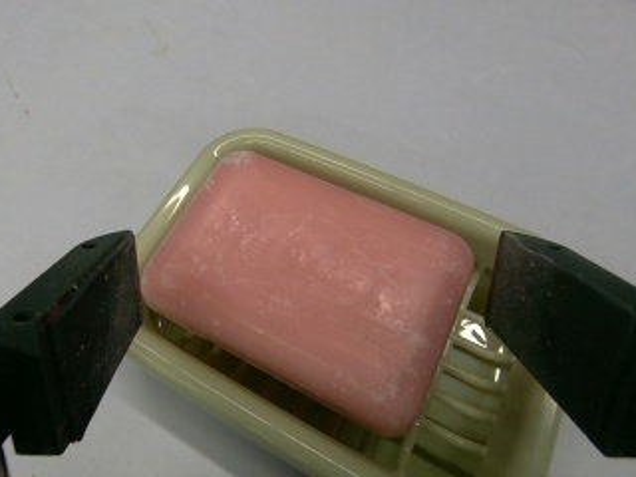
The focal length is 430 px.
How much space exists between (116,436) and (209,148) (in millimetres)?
97

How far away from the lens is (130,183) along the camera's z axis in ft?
0.569

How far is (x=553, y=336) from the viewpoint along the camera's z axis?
0.082 meters

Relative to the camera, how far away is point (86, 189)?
0.563 ft

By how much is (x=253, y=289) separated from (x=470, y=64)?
162 mm

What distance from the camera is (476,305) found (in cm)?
13.8

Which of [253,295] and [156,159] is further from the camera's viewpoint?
[156,159]

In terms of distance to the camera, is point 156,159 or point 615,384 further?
point 156,159

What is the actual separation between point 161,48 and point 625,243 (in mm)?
217

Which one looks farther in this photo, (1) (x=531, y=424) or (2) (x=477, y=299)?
(2) (x=477, y=299)

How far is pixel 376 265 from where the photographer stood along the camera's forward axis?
0.110 metres

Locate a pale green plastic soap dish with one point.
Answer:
(491, 233)

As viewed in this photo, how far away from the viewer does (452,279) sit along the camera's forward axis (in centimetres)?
11.0

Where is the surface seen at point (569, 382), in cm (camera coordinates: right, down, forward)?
(4.3, 2.5, 7.9)

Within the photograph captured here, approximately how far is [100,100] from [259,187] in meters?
0.126

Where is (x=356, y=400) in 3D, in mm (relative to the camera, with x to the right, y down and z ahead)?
(9, 37, 101)

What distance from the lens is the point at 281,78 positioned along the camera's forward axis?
7.94 inches

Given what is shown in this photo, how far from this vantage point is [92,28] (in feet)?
0.713
